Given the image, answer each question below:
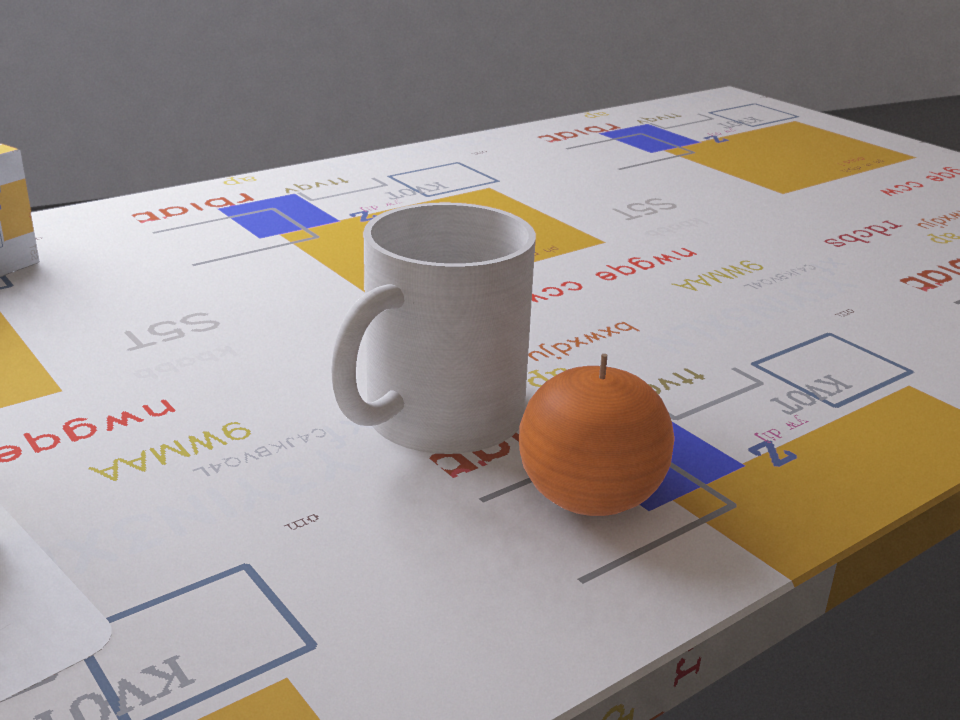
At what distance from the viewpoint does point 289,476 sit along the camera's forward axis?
45.1 centimetres

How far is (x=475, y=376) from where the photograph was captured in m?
0.45

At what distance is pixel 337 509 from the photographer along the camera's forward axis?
0.43 m

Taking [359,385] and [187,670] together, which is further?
[359,385]

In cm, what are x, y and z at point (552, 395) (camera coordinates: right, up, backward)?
(2.8, -1.4, -41.5)

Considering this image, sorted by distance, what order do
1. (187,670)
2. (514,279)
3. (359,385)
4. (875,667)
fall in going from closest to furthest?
(187,670) → (514,279) → (359,385) → (875,667)

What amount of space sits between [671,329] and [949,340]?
0.15 m

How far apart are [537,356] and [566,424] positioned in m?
0.15

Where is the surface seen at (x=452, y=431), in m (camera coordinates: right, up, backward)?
(-0.012, -0.031, -0.465)

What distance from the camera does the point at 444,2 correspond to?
318.8cm

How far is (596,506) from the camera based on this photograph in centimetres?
41.2

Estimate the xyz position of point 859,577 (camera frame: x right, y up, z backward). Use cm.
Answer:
(15.4, -8.9, -43.4)

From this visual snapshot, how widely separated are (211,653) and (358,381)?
0.623 feet

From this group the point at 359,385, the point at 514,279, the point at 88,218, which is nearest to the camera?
the point at 514,279

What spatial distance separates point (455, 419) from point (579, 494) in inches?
3.02

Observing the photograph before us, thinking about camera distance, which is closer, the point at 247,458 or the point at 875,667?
the point at 247,458

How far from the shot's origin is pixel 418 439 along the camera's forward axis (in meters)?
0.47

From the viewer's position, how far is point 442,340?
0.44 m

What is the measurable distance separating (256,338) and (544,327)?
15.4 cm

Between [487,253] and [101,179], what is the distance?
106.94 inches

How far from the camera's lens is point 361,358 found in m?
0.55

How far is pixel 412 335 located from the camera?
446 millimetres
